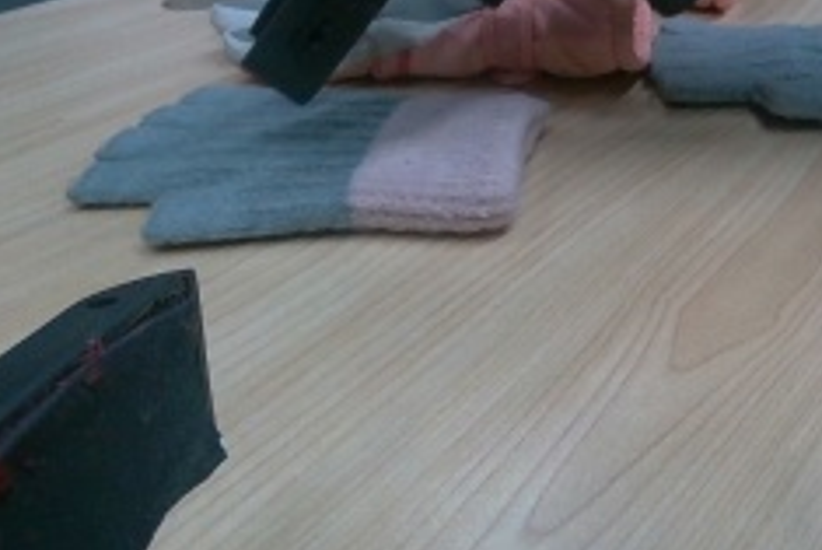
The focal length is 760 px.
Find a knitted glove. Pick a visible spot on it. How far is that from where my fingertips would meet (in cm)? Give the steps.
Where the fingertips would meet: at (576, 321), depth ≈ 11.2 cm
Knitted glove: at (253, 166), depth ≈ 25.6 cm
Forward = object depth − fingertip depth = 25.6 − 11.2 = 14.4 cm
Right of the fingertips ≈ -9.5 cm
Down from the fingertips ≈ -4.4 cm
Straight-line distance = √(forward² + right² + down²) = √(14.4² + (-9.5)² + (-4.4)²) = 17.8 cm
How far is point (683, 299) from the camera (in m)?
0.206
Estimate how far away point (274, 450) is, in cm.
16.8
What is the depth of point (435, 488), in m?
0.158
